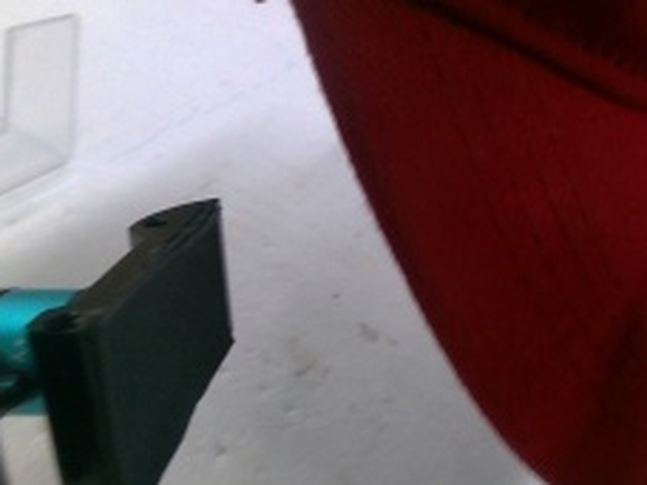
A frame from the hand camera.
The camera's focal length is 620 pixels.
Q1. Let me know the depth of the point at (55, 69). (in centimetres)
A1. Around 23.8 centimetres.

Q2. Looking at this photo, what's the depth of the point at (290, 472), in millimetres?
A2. The camera is 195 millimetres from the point at (290, 472).

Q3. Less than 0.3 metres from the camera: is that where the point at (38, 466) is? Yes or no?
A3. Yes

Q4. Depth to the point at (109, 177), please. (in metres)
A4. It's roughly 0.275 metres from the lens.

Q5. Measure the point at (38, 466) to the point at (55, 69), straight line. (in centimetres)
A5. Roughly 13.8 centimetres in a straight line.

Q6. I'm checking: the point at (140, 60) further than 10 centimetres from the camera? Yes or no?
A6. Yes

